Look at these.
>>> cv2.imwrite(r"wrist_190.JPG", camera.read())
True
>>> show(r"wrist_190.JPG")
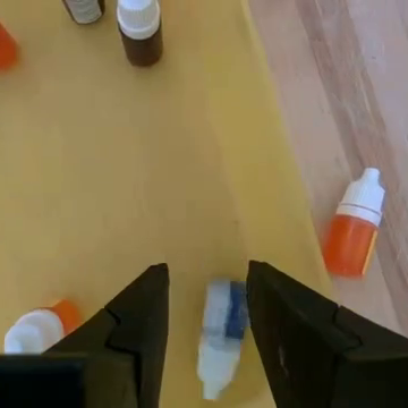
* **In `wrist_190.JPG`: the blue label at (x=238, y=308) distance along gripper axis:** 1.0 in
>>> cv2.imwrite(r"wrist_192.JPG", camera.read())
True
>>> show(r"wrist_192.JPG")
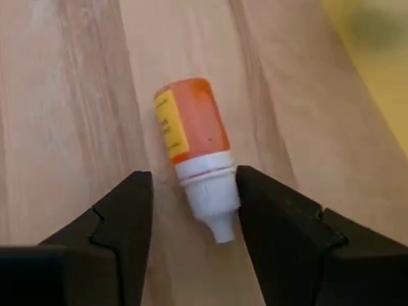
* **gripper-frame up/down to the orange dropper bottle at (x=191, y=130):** up: 0.8 in
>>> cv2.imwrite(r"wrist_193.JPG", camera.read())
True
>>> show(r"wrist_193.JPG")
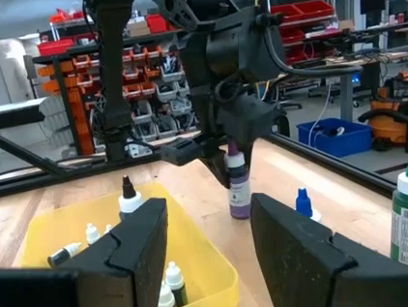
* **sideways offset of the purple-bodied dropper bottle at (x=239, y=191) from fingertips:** right: 2.8 in
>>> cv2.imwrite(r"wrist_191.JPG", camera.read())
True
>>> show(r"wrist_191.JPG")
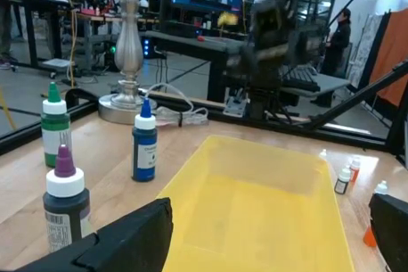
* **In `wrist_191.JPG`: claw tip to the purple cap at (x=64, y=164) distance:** 7.6 in
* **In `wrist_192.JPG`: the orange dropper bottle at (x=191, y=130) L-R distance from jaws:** left: 0.1 in
